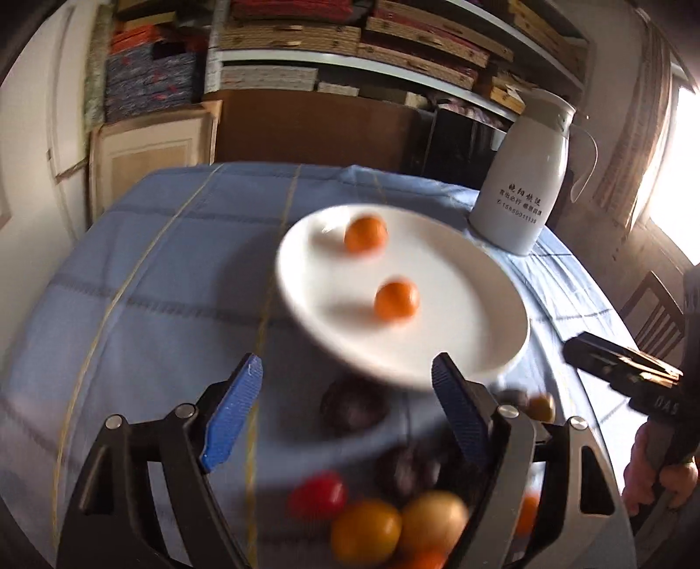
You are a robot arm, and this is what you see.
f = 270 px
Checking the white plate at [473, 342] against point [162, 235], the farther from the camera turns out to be point [162, 235].
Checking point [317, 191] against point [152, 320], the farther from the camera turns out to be point [317, 191].
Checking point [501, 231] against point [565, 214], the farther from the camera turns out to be point [565, 214].
